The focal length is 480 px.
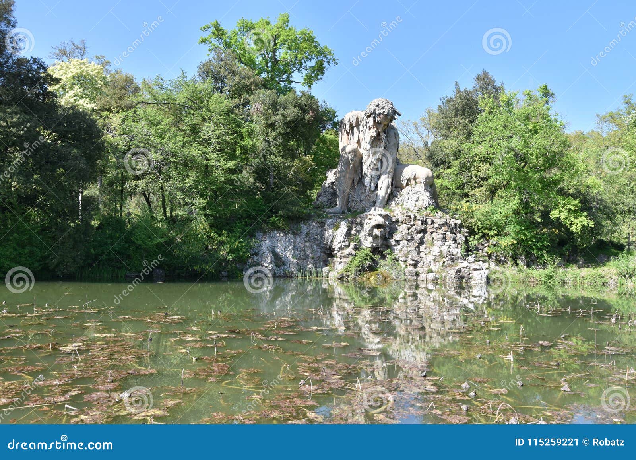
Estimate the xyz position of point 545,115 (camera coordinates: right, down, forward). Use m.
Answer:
(10.63, -5.33, 22.25)

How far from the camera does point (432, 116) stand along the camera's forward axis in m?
36.0

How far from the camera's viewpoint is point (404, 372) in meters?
6.71

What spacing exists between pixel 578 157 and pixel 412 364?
19.7 meters

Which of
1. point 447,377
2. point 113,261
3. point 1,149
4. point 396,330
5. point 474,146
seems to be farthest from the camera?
point 474,146

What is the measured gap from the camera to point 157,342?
26.5ft

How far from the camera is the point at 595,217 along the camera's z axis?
76.9ft

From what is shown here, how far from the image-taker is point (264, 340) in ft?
27.6

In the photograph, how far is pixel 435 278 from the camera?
19.8 metres

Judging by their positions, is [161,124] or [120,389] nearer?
[120,389]

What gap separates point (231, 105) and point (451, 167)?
13.2m

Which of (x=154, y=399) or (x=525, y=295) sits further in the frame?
(x=525, y=295)

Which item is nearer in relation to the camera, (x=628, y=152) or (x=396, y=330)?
(x=396, y=330)

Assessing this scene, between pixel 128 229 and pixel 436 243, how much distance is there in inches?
525

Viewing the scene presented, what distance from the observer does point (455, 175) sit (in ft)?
88.5

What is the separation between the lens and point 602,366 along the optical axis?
7184 millimetres

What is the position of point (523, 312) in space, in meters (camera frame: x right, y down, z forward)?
(5.25, 2.11, 12.16)

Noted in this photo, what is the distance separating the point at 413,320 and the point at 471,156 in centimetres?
1763

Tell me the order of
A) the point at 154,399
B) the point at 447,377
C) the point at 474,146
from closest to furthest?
the point at 154,399 → the point at 447,377 → the point at 474,146

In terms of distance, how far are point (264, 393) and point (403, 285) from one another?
13.1 m

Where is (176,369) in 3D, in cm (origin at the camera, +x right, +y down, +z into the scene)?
(-195, 192, 658)

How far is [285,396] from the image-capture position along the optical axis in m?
5.56

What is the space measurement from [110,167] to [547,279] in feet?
63.5
